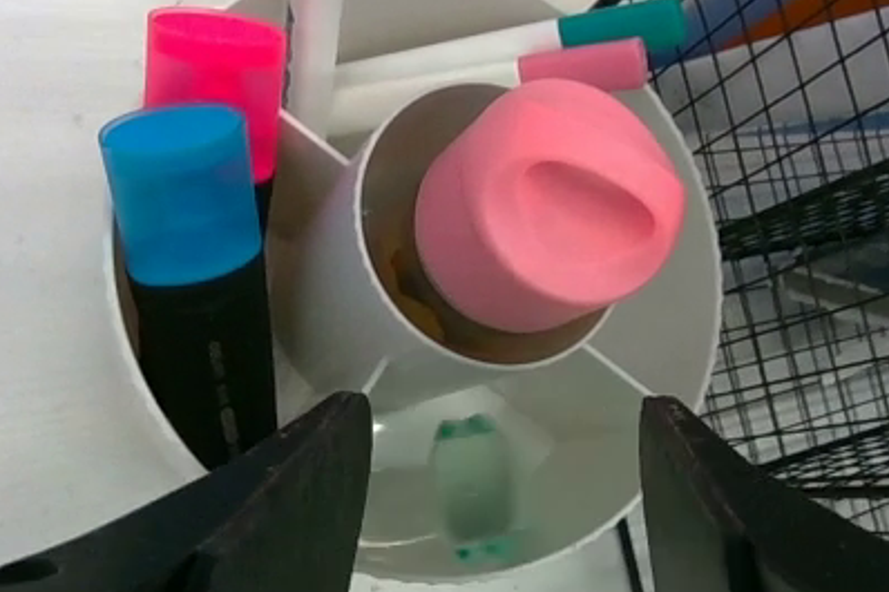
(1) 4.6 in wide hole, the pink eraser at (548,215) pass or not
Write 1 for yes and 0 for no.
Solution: 1
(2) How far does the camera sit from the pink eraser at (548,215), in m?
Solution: 0.144 m
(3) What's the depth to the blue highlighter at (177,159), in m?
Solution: 0.159 m
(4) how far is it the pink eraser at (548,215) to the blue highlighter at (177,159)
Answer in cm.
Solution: 7.1 cm
